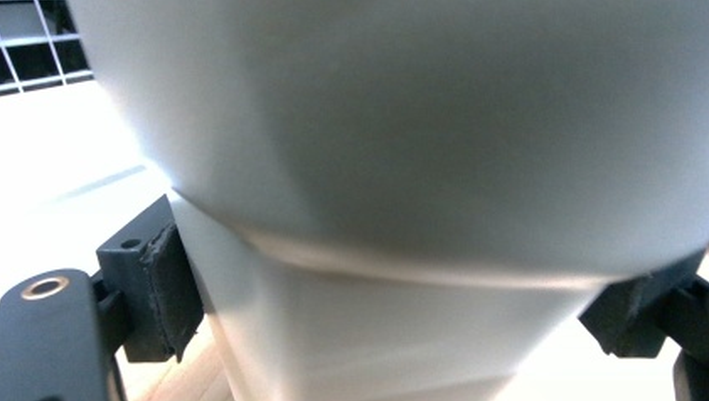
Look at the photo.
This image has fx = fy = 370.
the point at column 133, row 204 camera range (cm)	22
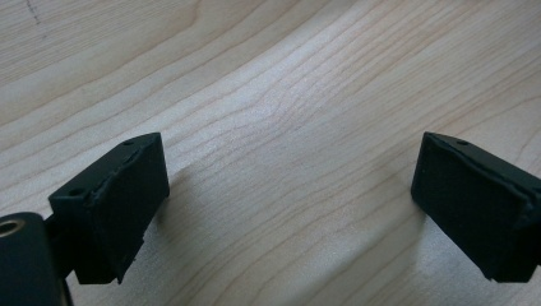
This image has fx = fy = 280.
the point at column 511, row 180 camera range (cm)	6
